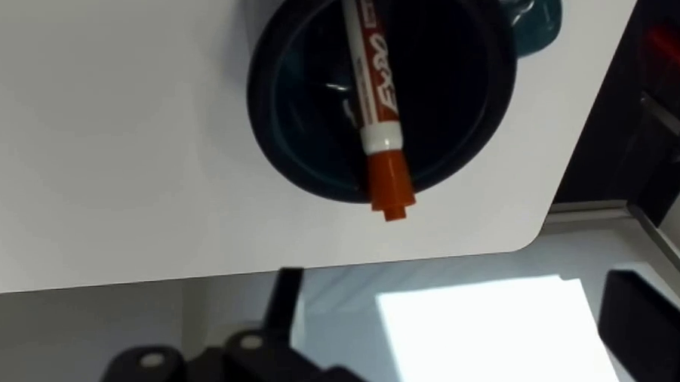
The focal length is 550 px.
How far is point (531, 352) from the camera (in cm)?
106.1
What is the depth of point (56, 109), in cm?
27.2
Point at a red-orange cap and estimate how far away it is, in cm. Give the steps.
Pixel: (389, 177)
Edge pixels: (383, 151), (397, 219)
Apparent size = sqrt((397 - 383)^2 + (219 - 151)^2) = 69 px
Real size: about 2.7 cm
Distance from the camera = focal length * real size / apparent size = 550 * 2.7 / 69 = 21.5 cm
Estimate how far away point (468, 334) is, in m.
1.082
